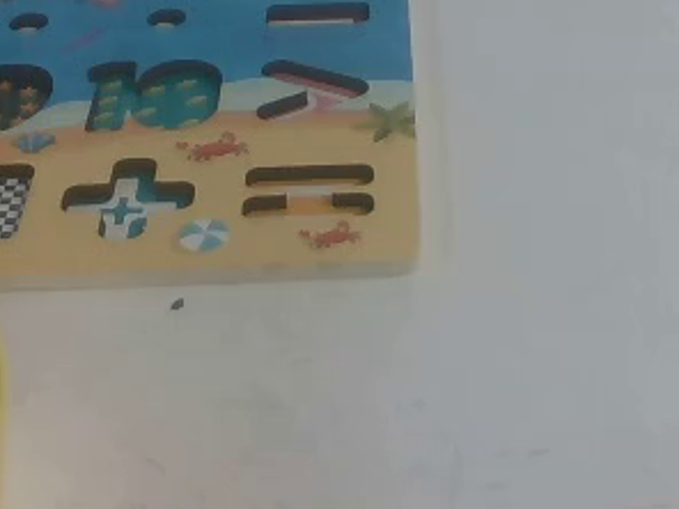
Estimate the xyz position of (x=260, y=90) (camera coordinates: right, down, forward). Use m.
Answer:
(-0.026, -0.053, 0.448)

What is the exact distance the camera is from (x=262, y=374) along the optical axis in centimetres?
34.7

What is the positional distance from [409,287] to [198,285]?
5.7 centimetres

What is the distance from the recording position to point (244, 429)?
13.09 inches

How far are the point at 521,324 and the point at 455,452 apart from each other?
1.89 inches

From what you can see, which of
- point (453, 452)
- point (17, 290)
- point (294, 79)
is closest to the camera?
point (453, 452)

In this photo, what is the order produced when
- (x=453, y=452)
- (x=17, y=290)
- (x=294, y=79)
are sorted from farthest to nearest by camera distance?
(x=294, y=79)
(x=17, y=290)
(x=453, y=452)

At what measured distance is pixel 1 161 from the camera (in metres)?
0.427

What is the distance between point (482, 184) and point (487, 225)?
20 millimetres

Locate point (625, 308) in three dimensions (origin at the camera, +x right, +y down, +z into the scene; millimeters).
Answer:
(74, 14, 357)

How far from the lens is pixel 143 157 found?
423mm

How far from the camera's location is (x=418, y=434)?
0.327 metres

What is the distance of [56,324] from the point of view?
367 mm

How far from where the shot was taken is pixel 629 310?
356mm

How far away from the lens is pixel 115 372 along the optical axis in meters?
0.351

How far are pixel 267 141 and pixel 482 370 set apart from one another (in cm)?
11.9

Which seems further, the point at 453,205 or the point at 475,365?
the point at 453,205

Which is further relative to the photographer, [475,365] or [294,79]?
[294,79]

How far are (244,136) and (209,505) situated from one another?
14.7cm

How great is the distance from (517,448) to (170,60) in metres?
0.208

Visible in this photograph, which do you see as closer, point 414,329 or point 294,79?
point 414,329

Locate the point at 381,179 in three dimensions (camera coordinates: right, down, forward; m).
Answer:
(0.012, -0.022, 0.407)

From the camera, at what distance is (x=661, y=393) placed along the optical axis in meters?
0.332
